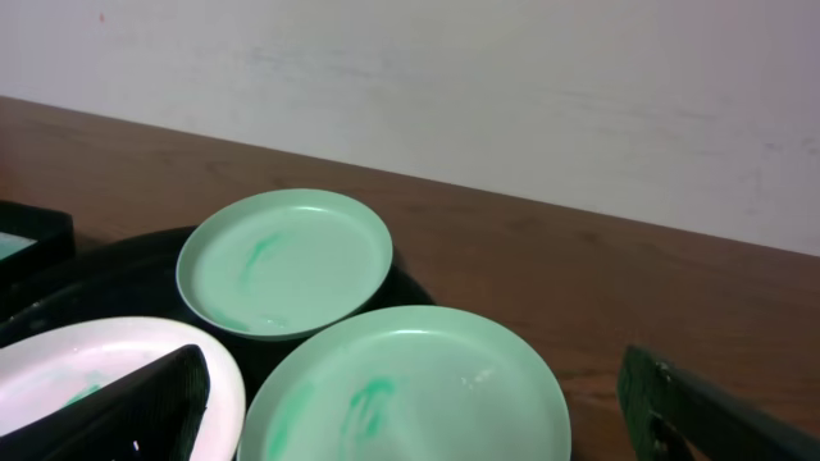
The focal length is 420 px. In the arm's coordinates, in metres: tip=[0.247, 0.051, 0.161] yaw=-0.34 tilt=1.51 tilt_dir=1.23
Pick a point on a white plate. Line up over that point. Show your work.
White plate: at (77, 365)
Where the gripper would land: below the image
Offset right in the image: about -0.213 m
Offset up in the image: about 0.131 m
Image right, in the arm's axes = (cos(yaw), sin(yaw)) = (cos(-0.34), sin(-0.34)) = (0.943, -0.333)
Image up, in the arm's axes = (-sin(yaw), cos(yaw)) = (0.333, 0.943)
Move = offset right * image right + offset up * image up = -0.213 * (0.943, -0.333) + 0.131 * (0.333, 0.943) = (-0.157, 0.194) m
Target = tip + move = (0.247, 0.051) + (-0.157, 0.194) = (0.090, 0.245) m
Length of the move = sqrt((-0.157)^2 + 0.194^2) = 0.250 m
Lined up already (within 0.02 m)? 0.250 >= 0.02, so no
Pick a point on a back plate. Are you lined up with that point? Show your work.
Back plate: at (285, 260)
Where the gripper would land: below the image
Offset right in the image: about -0.105 m
Offset up in the image: about 0.257 m
Image right, in the arm's axes = (cos(yaw), sin(yaw)) = (cos(-0.34), sin(-0.34)) = (0.943, -0.333)
Image up, in the arm's axes = (-sin(yaw), cos(yaw)) = (0.333, 0.943)
Move = offset right * image right + offset up * image up = -0.105 * (0.943, -0.333) + 0.257 * (0.333, 0.943) = (-0.013, 0.277) m
Target = tip + move = (0.247, 0.051) + (-0.013, 0.277) = (0.234, 0.328) m
Length of the move = sqrt((-0.013)^2 + 0.277^2) = 0.277 m
Lined up (within 0.02 m)? 0.277 >= 0.02, so no
